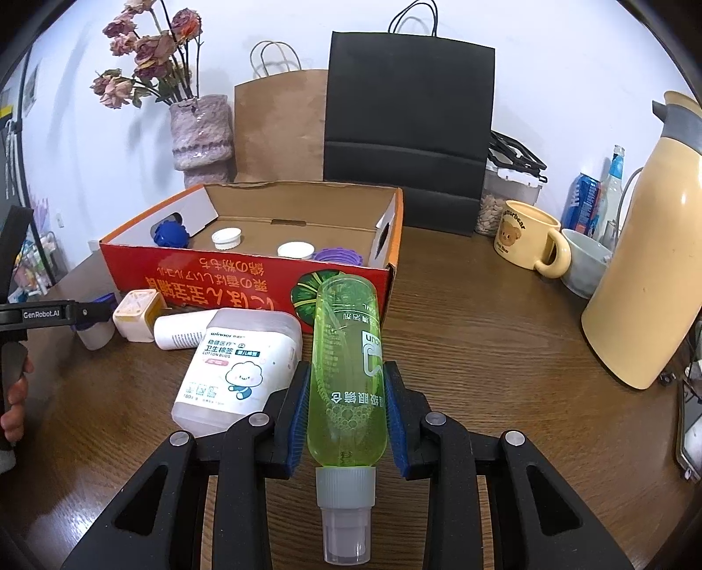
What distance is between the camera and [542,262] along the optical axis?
309 millimetres

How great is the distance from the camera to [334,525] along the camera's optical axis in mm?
65

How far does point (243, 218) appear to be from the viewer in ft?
1.33

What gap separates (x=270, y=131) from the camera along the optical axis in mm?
406

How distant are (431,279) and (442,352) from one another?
0.11m

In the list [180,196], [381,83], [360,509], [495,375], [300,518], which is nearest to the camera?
[360,509]

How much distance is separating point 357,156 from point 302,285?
282 millimetres

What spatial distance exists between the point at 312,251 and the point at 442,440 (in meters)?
0.25

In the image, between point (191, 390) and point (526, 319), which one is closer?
point (191, 390)

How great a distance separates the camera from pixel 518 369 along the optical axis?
0.610ft

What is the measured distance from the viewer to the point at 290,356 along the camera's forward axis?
5.82 inches

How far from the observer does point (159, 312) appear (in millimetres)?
201

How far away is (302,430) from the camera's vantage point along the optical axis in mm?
84

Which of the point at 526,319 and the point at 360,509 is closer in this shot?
the point at 360,509

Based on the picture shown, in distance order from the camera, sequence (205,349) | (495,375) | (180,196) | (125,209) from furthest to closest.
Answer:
(125,209) > (180,196) > (495,375) > (205,349)

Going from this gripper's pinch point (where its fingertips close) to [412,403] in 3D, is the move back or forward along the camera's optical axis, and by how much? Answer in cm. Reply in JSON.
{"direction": "back", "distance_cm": 4.4}

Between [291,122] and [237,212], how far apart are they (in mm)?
185

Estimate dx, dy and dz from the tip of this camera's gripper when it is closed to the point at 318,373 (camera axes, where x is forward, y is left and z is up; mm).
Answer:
(-28, 12, 7)

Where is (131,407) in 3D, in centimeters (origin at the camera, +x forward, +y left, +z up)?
(13.9, 15.9, -8.1)

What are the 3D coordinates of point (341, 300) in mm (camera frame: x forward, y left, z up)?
(122, 3, -1)

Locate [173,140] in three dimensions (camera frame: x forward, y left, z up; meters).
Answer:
(0.379, 0.341, 0.309)

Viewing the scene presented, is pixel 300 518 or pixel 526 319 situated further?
pixel 526 319

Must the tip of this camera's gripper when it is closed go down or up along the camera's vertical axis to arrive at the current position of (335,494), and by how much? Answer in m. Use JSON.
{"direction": "down", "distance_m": 0.028}

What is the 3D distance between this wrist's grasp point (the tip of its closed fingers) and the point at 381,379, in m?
0.03

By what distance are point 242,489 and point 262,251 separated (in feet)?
1.01

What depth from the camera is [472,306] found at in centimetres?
25.2

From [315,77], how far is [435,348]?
1.495 feet
